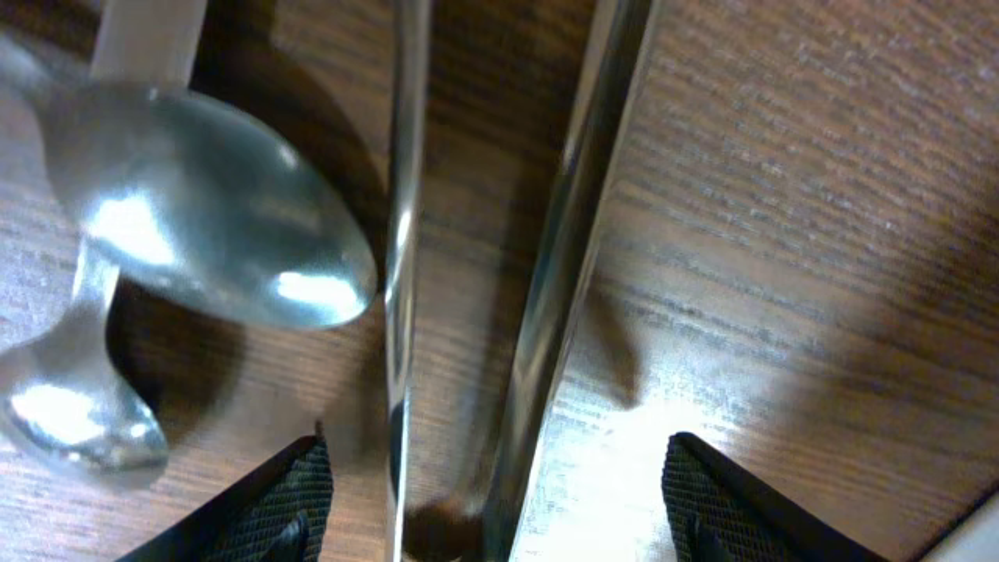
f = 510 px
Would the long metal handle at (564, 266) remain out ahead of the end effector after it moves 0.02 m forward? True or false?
False.

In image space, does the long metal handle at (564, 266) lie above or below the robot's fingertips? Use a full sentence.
The long metal handle at (564, 266) appears above the robot's fingertips in the photo.

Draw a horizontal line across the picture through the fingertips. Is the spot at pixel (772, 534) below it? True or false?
True.

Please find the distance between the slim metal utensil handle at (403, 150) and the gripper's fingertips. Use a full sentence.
Measured at the fingertips, my distance to the slim metal utensil handle at (403, 150) is 58 mm.

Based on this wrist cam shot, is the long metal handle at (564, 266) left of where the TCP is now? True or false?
False.

